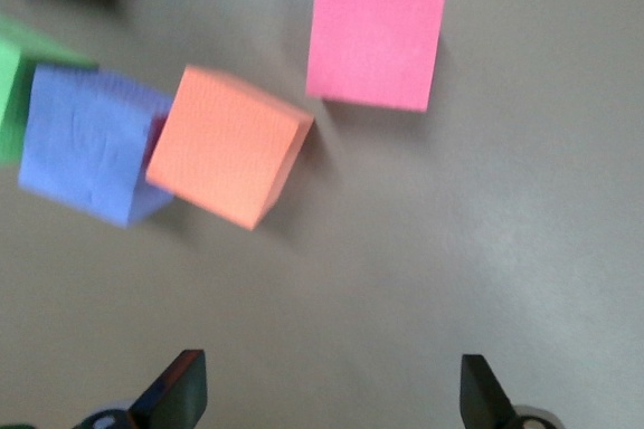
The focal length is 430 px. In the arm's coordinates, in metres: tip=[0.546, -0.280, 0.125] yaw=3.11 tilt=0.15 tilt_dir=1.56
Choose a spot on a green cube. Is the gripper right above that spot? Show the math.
Green cube: pixel (15, 96)
Going straight down, the gripper lands at: (345, 258)
Gap right in the picture: about -0.157 m
Gap up in the picture: about 0.108 m
Picture right, in the arm's axes = (cos(yaw), sin(yaw)) = (cos(3.11), sin(3.11)) = (-1.000, 0.032)
Picture up, in the arm's axes = (-sin(yaw), cos(yaw)) = (-0.032, -1.000)
Move = gap right * picture right + gap up * picture up = -0.157 * (-1.000, 0.032) + 0.108 * (-0.032, -1.000) = (0.154, -0.113) m
Target = tip + move = (0.546, -0.280) + (0.154, -0.113) = (0.700, -0.393) m
Length of the move = sqrt(0.154^2 + (-0.113)^2) = 0.191 m
Lined up (within 0.02 m)? 0.191 >= 0.02, so no
